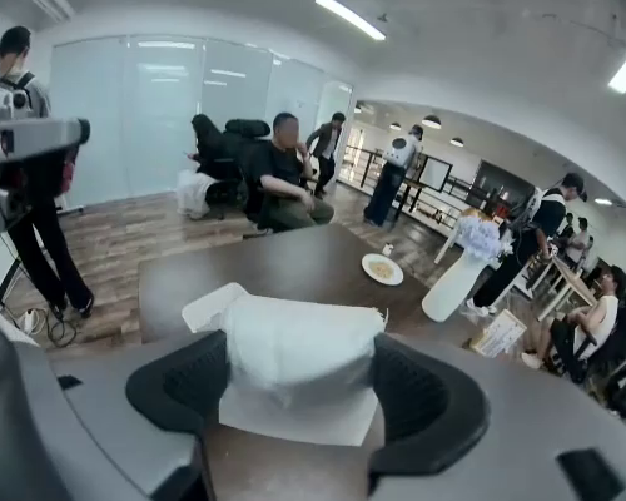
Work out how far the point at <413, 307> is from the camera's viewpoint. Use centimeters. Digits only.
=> 54.1
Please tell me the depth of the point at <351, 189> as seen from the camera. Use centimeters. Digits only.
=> 447.4
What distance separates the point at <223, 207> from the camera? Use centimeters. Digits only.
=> 248.7
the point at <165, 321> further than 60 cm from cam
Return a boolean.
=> false
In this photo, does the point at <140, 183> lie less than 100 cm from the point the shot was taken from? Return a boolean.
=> false
